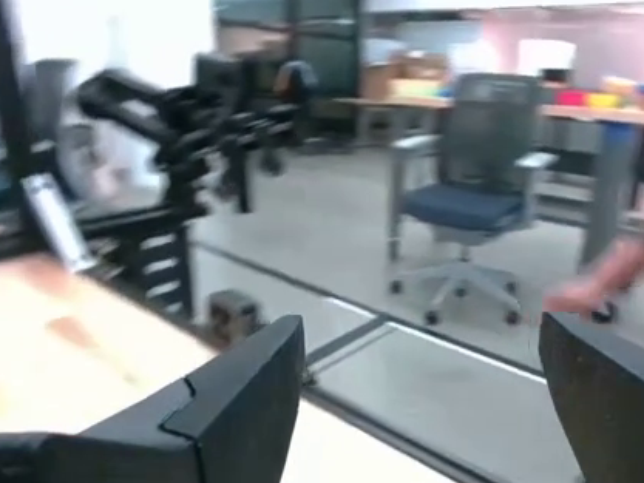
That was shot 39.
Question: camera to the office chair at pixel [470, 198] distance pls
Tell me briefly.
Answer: 2.20 meters, roughly.

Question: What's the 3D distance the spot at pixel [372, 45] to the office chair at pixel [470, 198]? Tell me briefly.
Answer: 3.28 meters or so.

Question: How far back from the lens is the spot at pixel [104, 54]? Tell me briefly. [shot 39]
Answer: Somewhere near 4.17 meters.

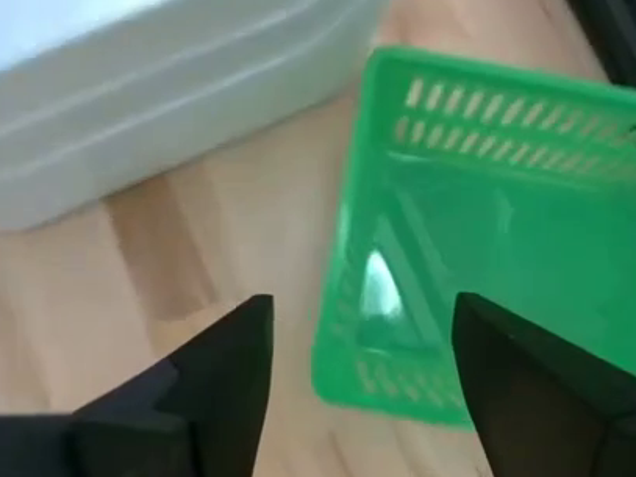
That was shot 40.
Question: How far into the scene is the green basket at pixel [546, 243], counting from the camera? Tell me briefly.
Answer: Close to 0.22 meters.

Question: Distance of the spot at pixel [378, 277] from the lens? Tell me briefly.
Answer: About 0.21 meters.

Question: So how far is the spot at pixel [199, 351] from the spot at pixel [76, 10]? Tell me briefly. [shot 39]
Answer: Roughly 4.40 meters.

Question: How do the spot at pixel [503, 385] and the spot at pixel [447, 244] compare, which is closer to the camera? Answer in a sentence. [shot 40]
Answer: The spot at pixel [503, 385] is the nearer one.

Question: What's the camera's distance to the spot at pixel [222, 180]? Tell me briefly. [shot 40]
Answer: About 0.22 meters from the camera.

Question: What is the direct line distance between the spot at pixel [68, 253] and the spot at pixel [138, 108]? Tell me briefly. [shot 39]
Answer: Just about 0.33 meters.

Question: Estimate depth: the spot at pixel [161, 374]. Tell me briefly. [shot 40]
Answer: Around 0.07 meters.

